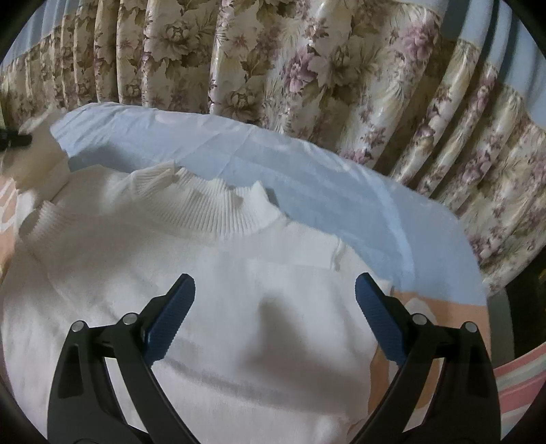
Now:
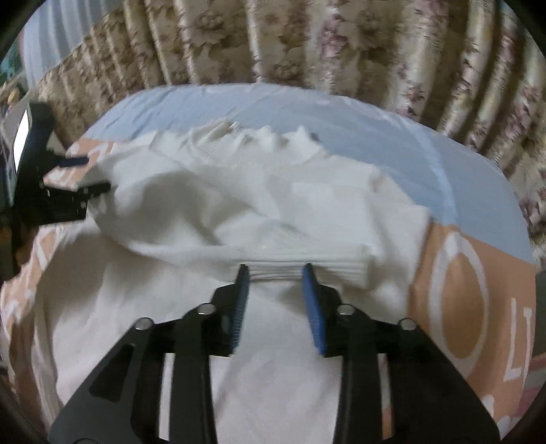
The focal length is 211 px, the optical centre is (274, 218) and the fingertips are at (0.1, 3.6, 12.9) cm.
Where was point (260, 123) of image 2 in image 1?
[212, 171]
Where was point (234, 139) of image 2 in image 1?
[181, 192]
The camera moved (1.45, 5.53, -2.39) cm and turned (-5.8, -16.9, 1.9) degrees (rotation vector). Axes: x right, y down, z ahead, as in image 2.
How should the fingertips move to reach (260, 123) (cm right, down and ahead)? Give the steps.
Match in image 1: (212, 171)
Lens distortion: too large to triangulate
Estimated depth ≈ 29.4 cm
Right of the camera ≈ -2.0 cm
Down from the camera ≈ -14.3 cm
From the fingertips = (right, down, depth) − fingertips = (-2.0, -14.3, 29.4) − (0.1, 3.6, 12.9) = (-2.1, -17.9, 16.5) cm
Would closing now pinch that exact spot? no
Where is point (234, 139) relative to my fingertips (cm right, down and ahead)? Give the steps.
Match in image 1: (181, 192)
Lens distortion: too large to triangulate
Estimated depth ≈ 26.2 cm
Right of the camera ≈ -5.2 cm
Down from the camera ≈ -10.4 cm
From the fingertips = (right, down, depth) − fingertips = (-5.2, -10.4, 26.2) − (0.1, 3.6, 12.9) = (-5.3, -14.0, 13.3) cm
Would closing now pinch that exact spot? no
